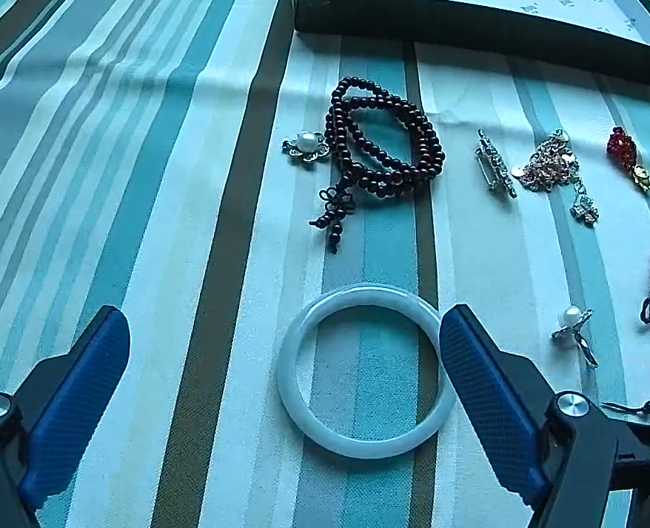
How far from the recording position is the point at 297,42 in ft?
0.865

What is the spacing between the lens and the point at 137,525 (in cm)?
13.3

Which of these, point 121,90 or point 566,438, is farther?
point 121,90

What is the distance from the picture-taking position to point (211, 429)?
15.4cm

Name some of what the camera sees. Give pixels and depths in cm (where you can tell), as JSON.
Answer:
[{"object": "empty shallow green box", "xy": [480, 23], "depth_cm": 25.0}, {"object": "pearl flower brooch", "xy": [306, 145], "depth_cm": 21.4}, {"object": "pale jade bangle", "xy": [366, 369]}]

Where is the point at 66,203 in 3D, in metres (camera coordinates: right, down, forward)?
(-0.126, -0.026, 0.195)

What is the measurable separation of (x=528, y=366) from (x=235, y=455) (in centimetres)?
10.5

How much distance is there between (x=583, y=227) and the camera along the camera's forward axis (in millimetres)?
205

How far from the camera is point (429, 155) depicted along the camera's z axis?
209mm

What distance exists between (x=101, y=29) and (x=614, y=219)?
357 millimetres

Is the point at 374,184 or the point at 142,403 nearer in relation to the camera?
the point at 142,403

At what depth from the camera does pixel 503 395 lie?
85 millimetres

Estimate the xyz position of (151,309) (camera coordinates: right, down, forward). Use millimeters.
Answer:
(-70, 20, 175)

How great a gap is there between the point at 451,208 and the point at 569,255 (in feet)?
0.210

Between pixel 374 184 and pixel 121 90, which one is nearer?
pixel 374 184

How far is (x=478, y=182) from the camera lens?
8.47 inches

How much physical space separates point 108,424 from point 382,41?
0.266 meters

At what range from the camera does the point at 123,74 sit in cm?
23.8
